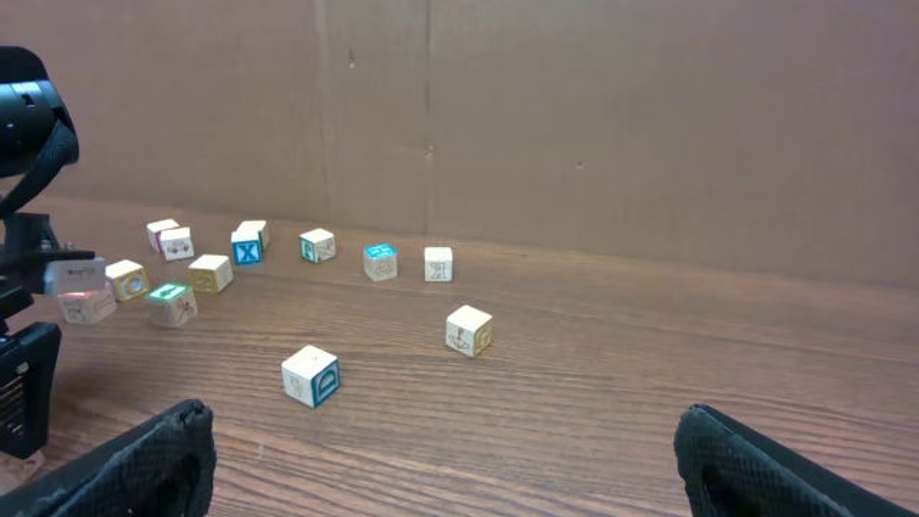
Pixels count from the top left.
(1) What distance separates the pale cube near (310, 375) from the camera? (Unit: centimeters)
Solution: 33.8 cm
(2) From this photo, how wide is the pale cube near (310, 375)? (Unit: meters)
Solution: 0.044 m
